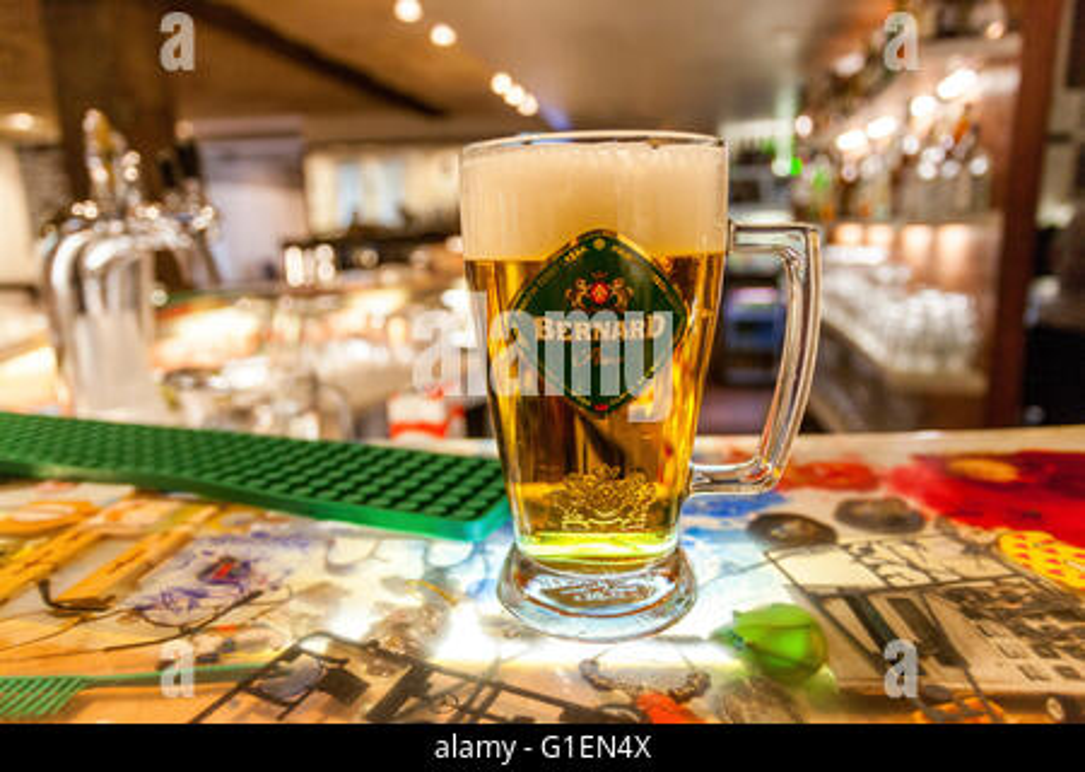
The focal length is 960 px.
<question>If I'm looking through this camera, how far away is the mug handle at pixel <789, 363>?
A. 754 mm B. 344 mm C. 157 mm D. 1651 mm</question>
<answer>B</answer>
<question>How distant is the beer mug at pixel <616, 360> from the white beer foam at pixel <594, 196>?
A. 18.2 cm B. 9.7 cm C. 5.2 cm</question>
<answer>C</answer>
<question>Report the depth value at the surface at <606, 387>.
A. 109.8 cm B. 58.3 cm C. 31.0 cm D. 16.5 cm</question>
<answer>C</answer>
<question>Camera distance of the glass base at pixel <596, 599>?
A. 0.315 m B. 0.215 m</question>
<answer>A</answer>
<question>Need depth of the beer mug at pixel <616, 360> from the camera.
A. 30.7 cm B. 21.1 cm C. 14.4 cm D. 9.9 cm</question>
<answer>A</answer>
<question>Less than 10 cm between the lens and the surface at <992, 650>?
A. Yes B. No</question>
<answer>B</answer>
